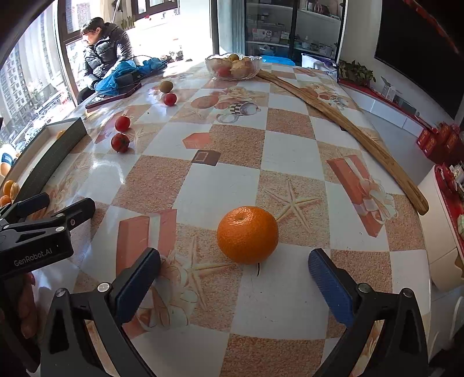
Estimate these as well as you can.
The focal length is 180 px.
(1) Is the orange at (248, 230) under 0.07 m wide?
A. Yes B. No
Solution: A
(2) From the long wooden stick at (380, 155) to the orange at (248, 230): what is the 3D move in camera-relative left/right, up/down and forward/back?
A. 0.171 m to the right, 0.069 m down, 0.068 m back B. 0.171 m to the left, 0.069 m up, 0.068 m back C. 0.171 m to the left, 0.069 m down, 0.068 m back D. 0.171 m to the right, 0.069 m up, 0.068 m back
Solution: C
